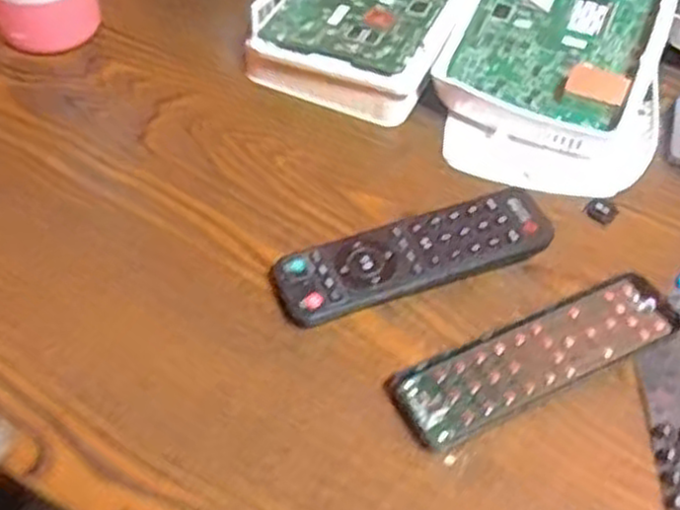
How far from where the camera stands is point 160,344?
0.397 meters

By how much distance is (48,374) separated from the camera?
1.250 ft

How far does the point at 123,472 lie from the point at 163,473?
0.018 m

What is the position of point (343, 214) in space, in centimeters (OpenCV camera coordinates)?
(0.2, -2.5, 45.8)

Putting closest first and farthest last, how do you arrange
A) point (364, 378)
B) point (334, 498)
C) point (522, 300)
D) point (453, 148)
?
point (334, 498) → point (364, 378) → point (522, 300) → point (453, 148)

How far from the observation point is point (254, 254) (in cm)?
43.5

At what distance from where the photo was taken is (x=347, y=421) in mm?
372

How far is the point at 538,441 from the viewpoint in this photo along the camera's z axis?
0.370 m

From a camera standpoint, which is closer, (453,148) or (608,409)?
(608,409)

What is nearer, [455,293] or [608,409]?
[608,409]

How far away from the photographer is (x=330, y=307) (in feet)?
1.295

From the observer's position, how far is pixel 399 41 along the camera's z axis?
0.495 meters

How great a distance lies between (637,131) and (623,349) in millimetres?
151

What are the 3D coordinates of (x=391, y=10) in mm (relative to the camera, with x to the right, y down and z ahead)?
(35, -167, 516)

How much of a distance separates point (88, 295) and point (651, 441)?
30.3cm

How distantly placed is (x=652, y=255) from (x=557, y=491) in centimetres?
16.7

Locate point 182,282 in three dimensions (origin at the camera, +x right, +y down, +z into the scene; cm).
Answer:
(-8.9, 1.6, 42.3)

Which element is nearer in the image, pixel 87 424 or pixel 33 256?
pixel 87 424

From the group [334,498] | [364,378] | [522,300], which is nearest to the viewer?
[334,498]

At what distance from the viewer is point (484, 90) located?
1.643ft

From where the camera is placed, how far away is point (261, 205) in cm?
45.6

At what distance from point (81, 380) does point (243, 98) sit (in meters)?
0.223

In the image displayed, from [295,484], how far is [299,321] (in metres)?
0.083
